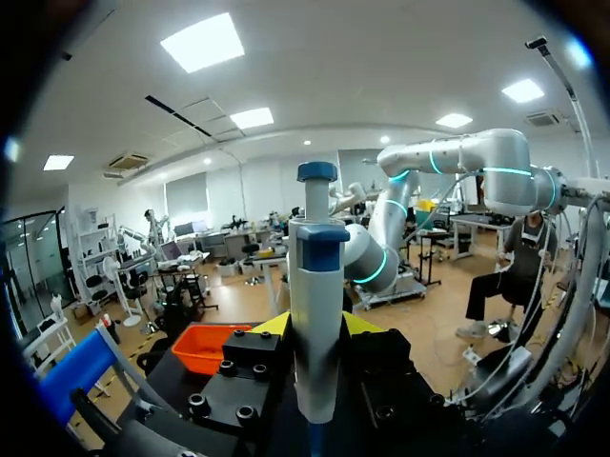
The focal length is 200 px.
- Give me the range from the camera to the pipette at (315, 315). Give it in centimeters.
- Roughly 8.1 cm from the viewpoint.
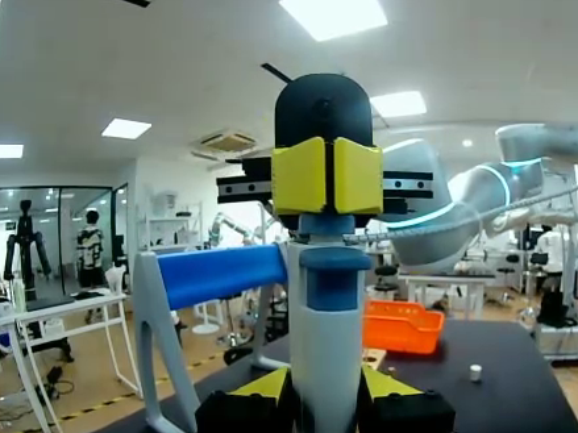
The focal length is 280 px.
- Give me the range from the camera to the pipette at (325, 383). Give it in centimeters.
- Roughly 8.0 cm from the viewpoint.
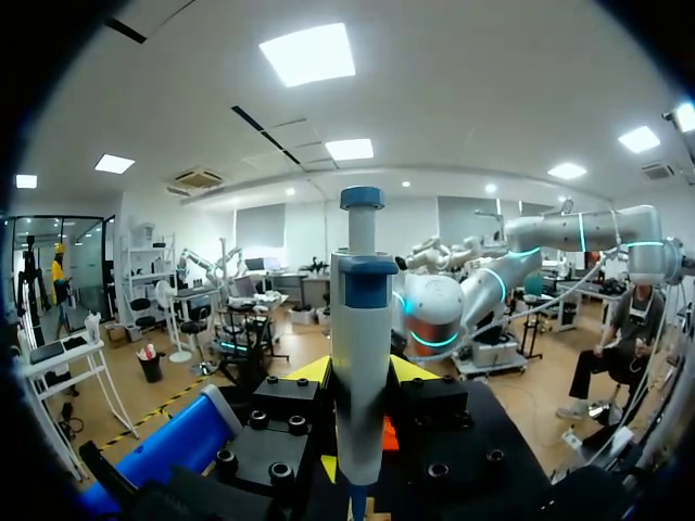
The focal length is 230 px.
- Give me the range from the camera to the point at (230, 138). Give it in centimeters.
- Roughly 208.3 cm from the viewpoint.
